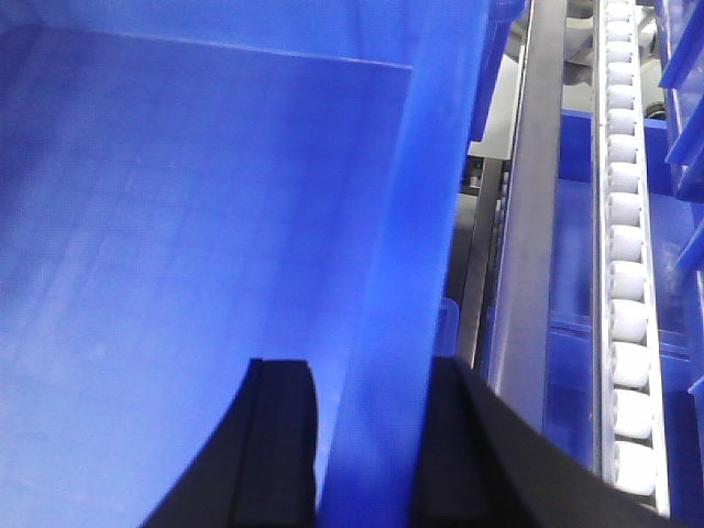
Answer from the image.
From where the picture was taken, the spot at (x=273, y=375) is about 103 millimeters away.
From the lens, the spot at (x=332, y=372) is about 261 millimeters away.
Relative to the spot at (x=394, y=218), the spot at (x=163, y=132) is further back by 183 millimeters.
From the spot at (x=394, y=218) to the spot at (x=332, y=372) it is 144 millimeters.
